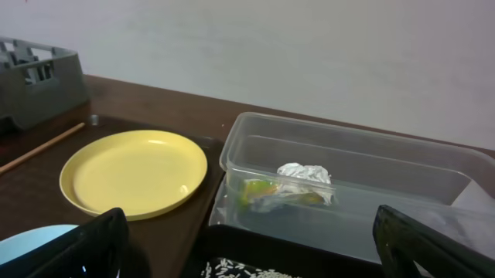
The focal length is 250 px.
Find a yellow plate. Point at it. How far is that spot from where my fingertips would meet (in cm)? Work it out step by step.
Where the fingertips would meet: pixel (244, 229), depth ≈ 9.5 cm
Yellow plate: pixel (136, 172), depth ≈ 35.9 cm
Ahead = object depth - fingertip depth = 35.9 - 9.5 = 26.4 cm
Right of the fingertips ≈ -15.6 cm
Down from the fingertips ≈ 1.5 cm
Straight-line distance = √(ahead² + right² + down²) = √(26.4² + (-15.6)² + 1.5²) = 30.7 cm
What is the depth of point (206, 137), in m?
0.453
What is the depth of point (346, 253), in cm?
26.6
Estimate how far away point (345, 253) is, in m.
0.266
